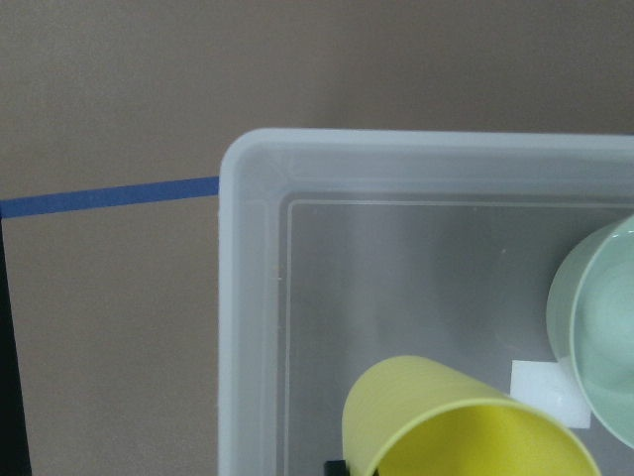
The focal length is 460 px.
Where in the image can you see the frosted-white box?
(249, 298)

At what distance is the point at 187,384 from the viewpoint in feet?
0.809

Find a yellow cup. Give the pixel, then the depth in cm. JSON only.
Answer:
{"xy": [466, 427], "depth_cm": 21.0}

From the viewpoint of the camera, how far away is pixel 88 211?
0.801 ft

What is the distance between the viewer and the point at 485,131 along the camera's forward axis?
24.5 cm

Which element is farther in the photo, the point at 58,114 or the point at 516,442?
the point at 58,114

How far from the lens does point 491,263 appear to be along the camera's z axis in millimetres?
246

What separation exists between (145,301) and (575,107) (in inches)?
9.88

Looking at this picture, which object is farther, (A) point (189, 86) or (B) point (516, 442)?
(A) point (189, 86)

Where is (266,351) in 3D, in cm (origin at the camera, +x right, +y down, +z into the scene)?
(-2.7, 5.9, 24.5)

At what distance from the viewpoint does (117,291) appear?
0.245m

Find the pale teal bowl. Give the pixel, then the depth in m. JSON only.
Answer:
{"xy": [599, 338], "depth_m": 0.246}

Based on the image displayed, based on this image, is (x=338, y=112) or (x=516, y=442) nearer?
(x=516, y=442)

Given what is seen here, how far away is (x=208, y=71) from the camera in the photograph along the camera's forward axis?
0.796 feet

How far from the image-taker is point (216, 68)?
24.3 centimetres

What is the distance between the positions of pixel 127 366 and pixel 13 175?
11.8 cm

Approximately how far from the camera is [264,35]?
0.795ft

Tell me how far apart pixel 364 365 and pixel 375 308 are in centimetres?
3.1

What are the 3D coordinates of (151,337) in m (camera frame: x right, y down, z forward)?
(-0.089, 0.052, 0.246)

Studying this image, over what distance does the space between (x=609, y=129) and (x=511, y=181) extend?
6.7cm
